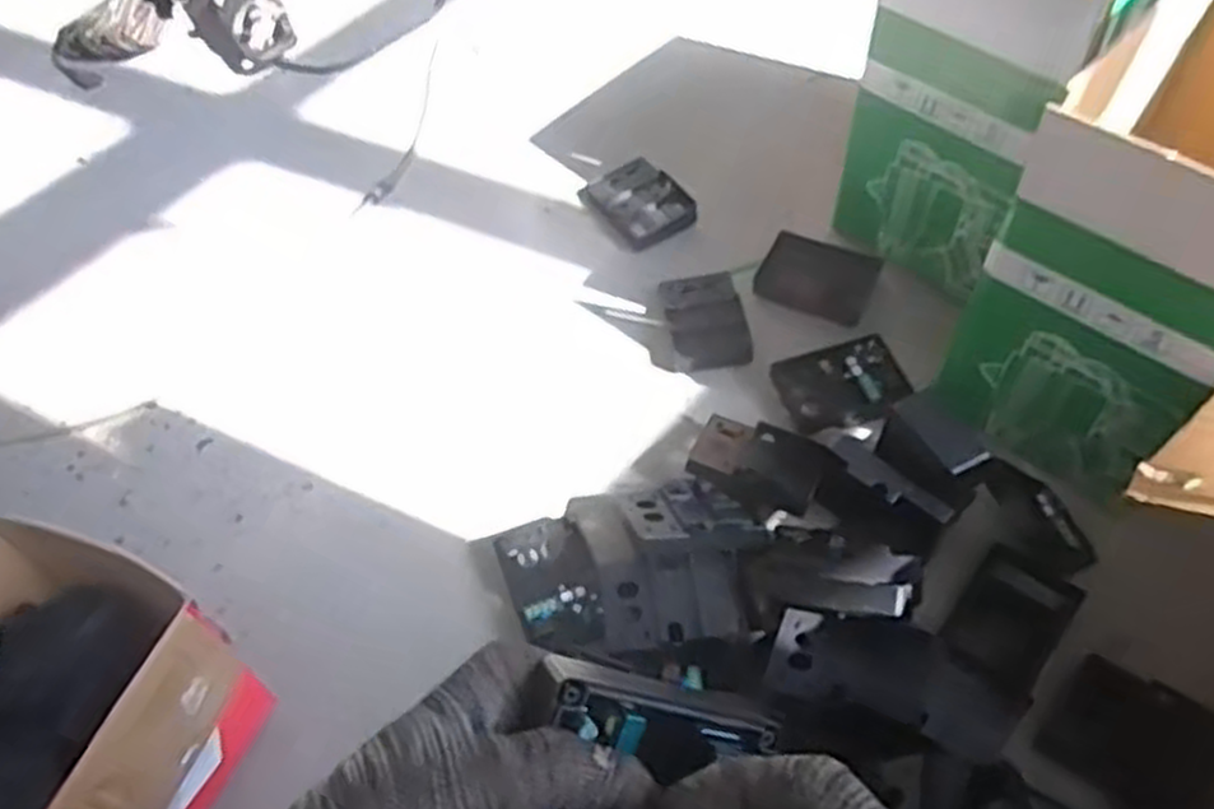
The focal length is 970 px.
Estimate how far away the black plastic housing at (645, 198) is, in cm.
121.2
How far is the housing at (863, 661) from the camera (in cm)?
82.8
